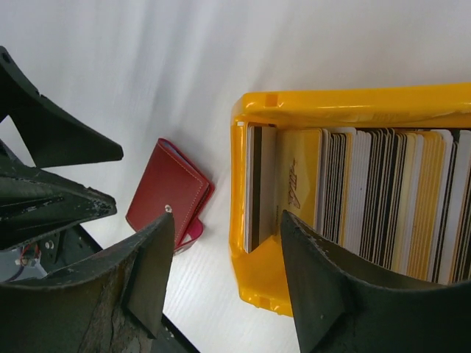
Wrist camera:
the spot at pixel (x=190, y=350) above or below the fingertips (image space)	below
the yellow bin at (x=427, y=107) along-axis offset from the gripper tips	1.1 centimeters
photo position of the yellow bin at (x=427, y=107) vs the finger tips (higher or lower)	higher
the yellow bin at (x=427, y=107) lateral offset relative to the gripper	right 7.8 centimeters
